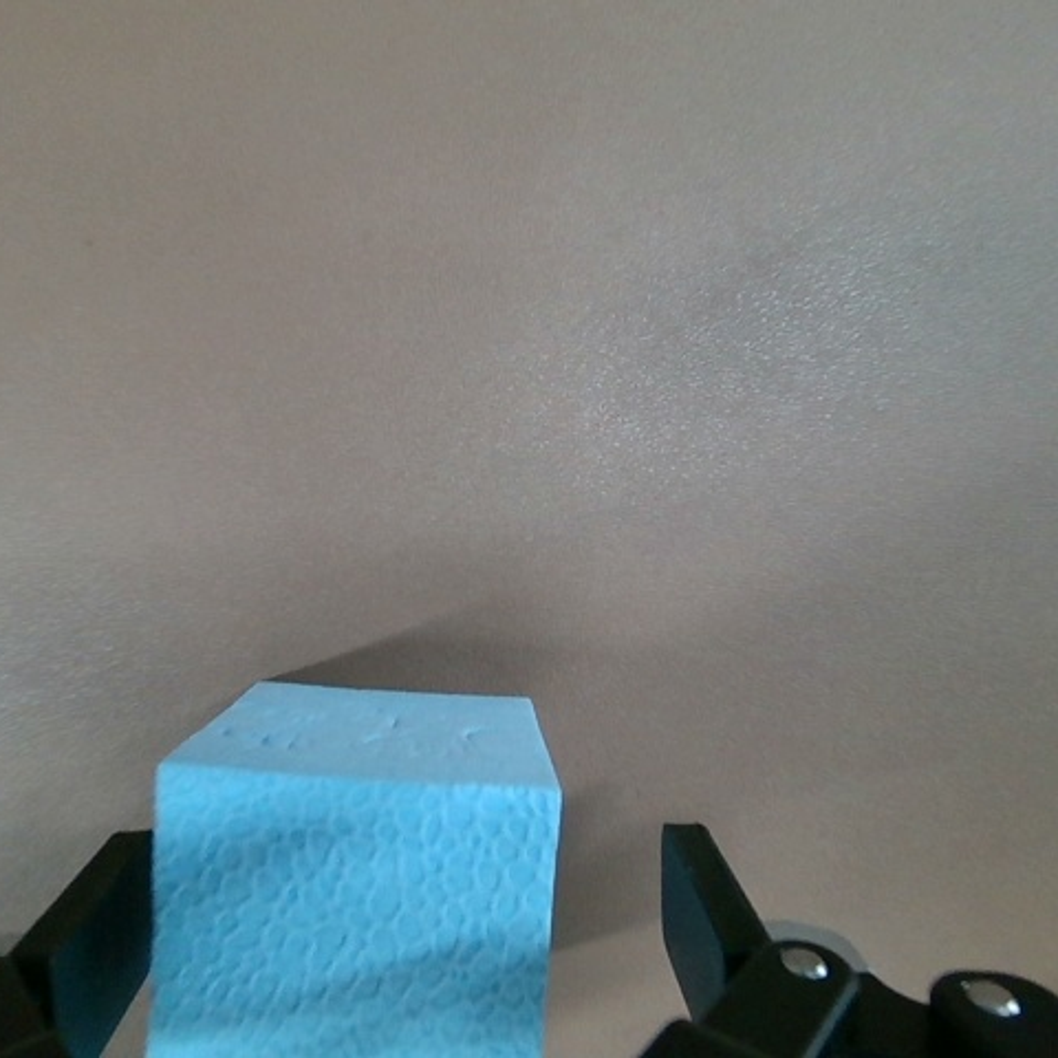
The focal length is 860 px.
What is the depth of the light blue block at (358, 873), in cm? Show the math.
Physical size ≈ 5.7 cm
Edges: (154, 869), (553, 878)
Size in the image = √((553 − 154)² + (878 − 869)²) = 399 px
Distance from the camera = focal length × physical size ÷ size in the image = 860 × 5.7 ÷ 399 = 12.3 cm
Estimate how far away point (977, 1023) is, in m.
0.091
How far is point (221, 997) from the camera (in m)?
0.120
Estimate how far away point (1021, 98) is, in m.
0.183
